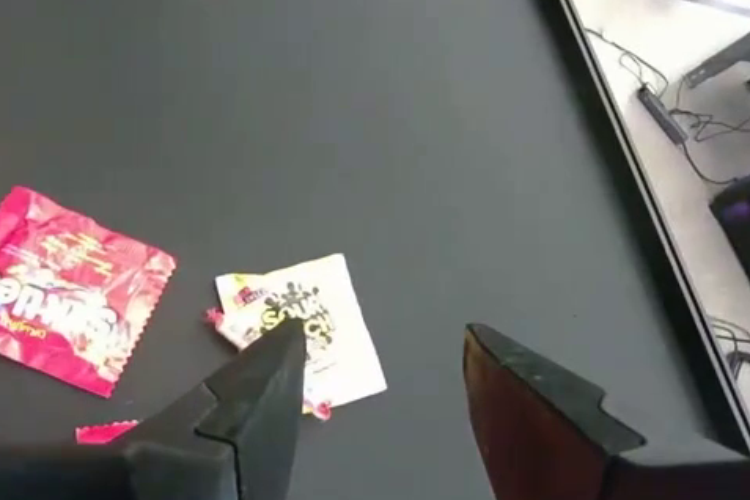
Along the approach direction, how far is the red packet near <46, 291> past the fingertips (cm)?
Something like 11.2cm.

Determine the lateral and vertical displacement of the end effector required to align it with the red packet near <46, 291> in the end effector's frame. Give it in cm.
Go 14.5cm to the left and 4.1cm down.

